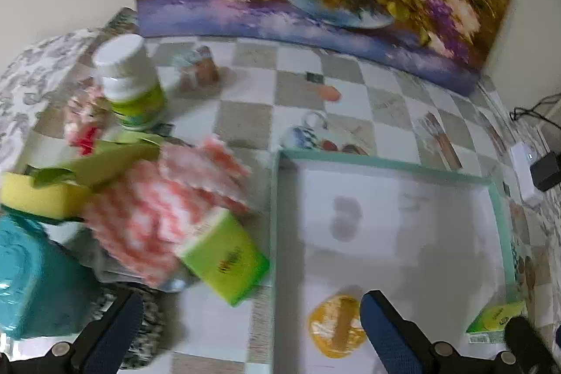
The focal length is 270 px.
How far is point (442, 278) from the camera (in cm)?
21.7
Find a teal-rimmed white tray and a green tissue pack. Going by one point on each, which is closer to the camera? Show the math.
Teal-rimmed white tray: pixel (403, 168), depth ≈ 23.7 cm
Green tissue pack: pixel (227, 261), depth ≈ 18.4 cm
Compare the depths: 18.4 < 23.7
Closer to the camera: green tissue pack
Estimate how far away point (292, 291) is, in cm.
21.2
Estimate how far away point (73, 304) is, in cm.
17.3
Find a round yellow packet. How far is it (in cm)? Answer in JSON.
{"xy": [333, 330], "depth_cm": 18.5}
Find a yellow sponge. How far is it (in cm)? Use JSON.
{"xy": [36, 196], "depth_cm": 13.5}
